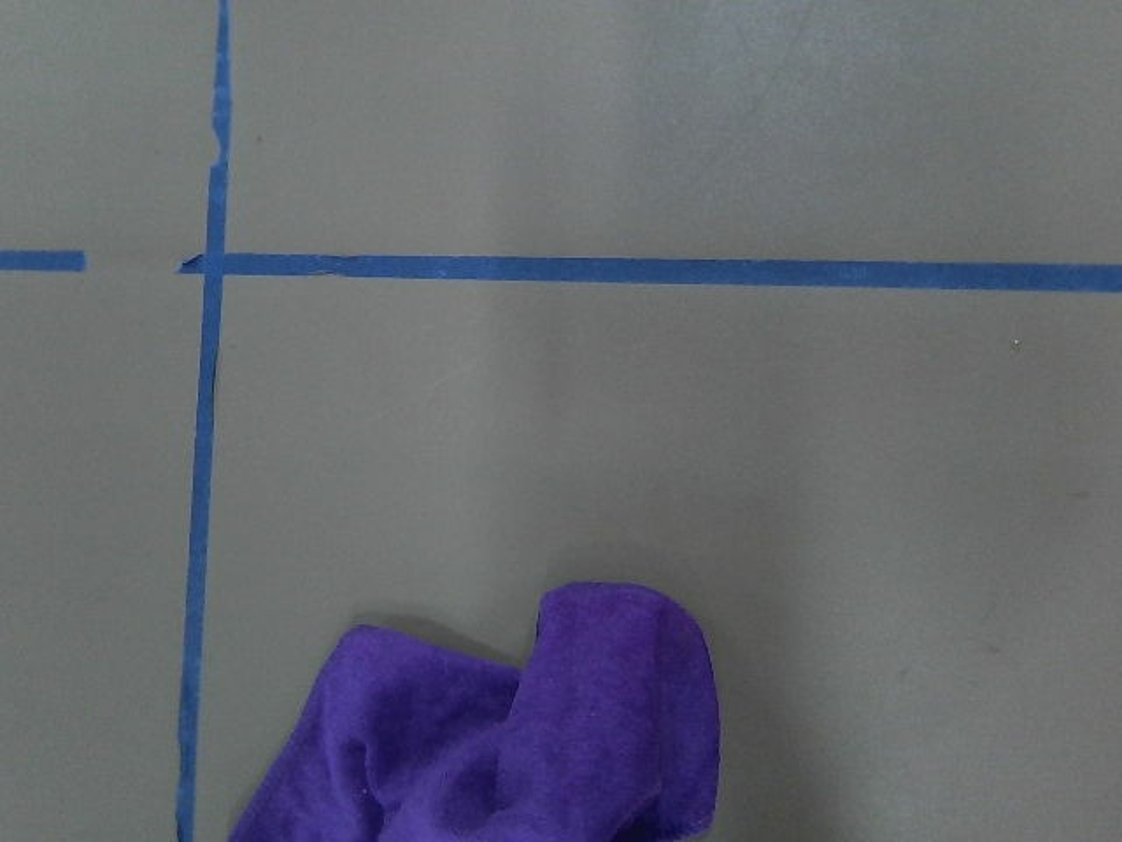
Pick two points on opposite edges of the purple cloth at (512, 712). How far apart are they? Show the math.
Real size ~ 17.8 cm
Opposite edges: (304, 712), (717, 712)
Apparent size = 717 - 304 = 413 px
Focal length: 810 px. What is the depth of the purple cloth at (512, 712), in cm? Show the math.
Distance from the camera = focal length * real size / apparent size = 810 * 17.8 / 413 = 34.9 cm
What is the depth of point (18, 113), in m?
0.395
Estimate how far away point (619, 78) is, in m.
0.328
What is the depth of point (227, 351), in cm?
37.0
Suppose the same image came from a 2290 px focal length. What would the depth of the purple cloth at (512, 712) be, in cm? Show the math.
Distance from the camera = focal length * real size / apparent size = 2290 * 17.8 / 413 = 98.7 cm
